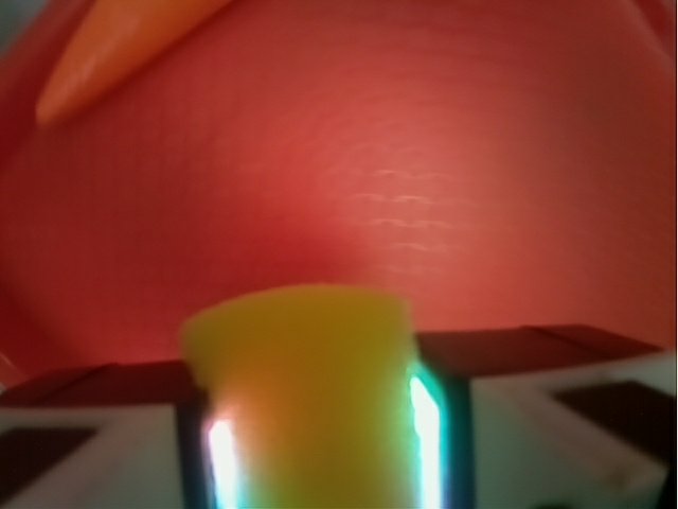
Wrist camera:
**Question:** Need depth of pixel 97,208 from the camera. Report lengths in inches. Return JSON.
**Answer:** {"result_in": 4.3}

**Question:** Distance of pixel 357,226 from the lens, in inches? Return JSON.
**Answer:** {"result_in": 4.5}

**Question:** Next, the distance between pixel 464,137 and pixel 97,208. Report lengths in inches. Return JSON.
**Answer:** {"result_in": 4.8}

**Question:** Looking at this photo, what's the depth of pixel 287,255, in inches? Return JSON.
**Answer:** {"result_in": 4.5}

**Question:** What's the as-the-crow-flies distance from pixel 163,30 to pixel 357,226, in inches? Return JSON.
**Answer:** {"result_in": 3.2}

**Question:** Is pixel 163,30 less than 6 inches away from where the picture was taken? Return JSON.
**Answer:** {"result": true}

